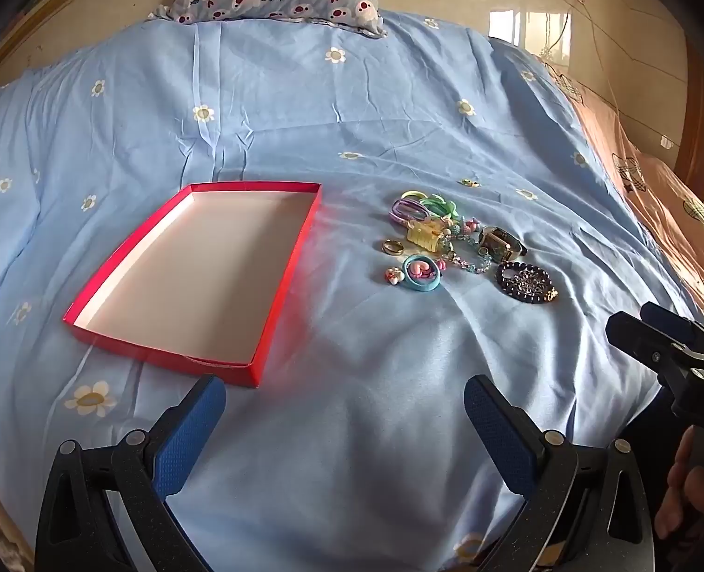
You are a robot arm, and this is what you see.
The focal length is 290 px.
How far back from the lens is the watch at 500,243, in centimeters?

~28.1 centimeters.

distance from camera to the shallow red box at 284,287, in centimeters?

~22.9 centimeters.

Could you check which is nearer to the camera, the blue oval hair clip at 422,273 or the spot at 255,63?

The blue oval hair clip at 422,273.

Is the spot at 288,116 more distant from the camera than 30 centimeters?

Yes.

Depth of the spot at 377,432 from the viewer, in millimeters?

~148 millimeters.

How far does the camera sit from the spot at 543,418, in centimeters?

~14.7 centimeters.

